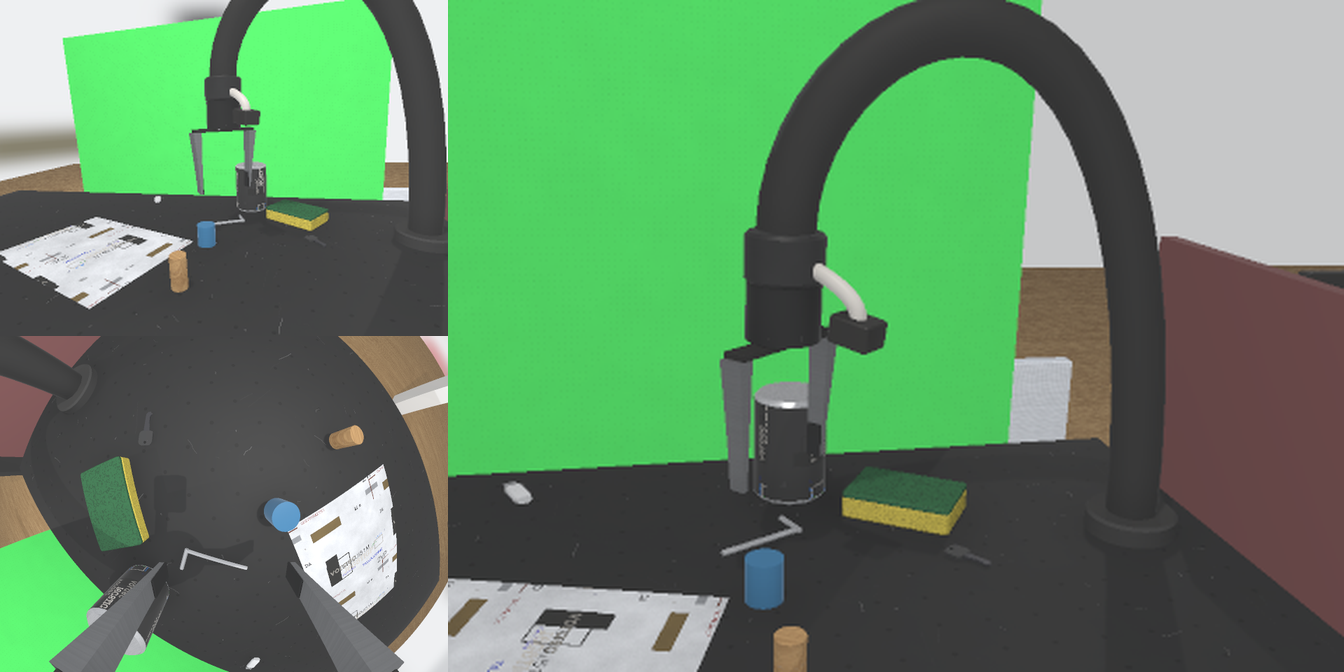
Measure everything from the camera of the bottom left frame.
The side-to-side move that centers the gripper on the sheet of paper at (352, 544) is 19.9 centimetres right.
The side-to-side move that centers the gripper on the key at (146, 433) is 10.2 centimetres left.
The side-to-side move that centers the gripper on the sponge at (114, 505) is 13.6 centimetres left.
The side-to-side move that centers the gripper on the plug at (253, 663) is 5.5 centimetres right.
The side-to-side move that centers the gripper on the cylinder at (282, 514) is 5.7 centimetres right.
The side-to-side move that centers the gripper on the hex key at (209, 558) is 2.2 centimetres left.
